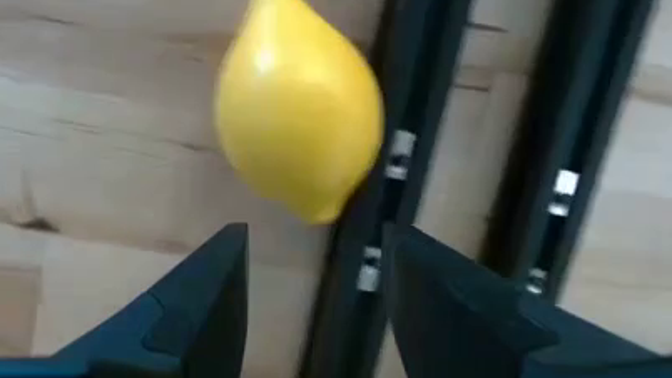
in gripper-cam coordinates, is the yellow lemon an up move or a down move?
To face the yellow lemon head-on, the arm should shift in its camera frame up.
